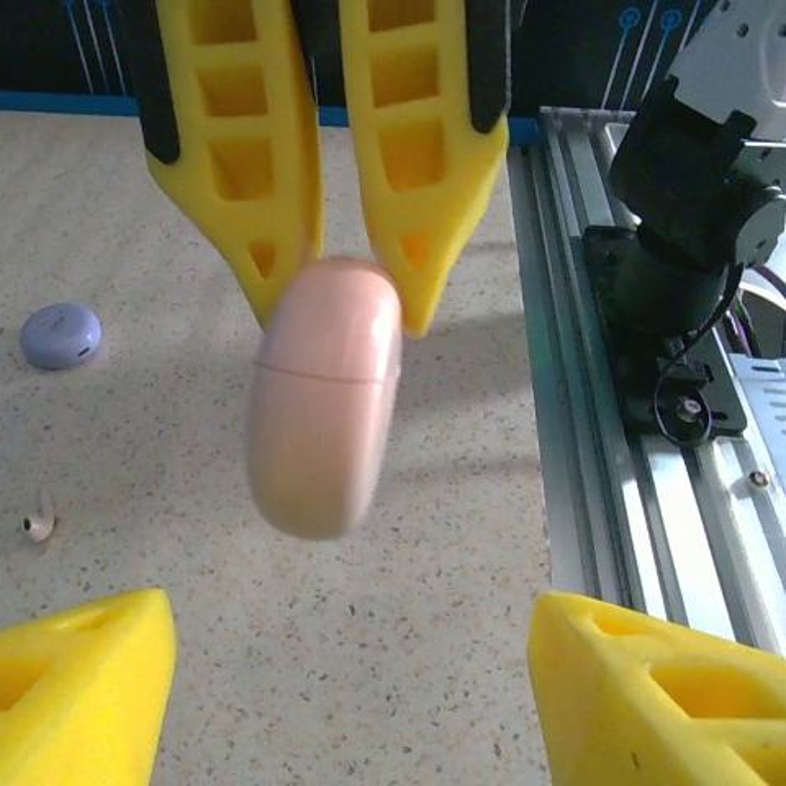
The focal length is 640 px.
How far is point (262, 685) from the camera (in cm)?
28.2
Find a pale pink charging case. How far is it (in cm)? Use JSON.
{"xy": [329, 356], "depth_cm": 9.1}
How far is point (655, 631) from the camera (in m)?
0.074
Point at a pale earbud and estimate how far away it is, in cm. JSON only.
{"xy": [38, 524], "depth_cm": 32.1}
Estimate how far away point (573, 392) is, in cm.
40.8
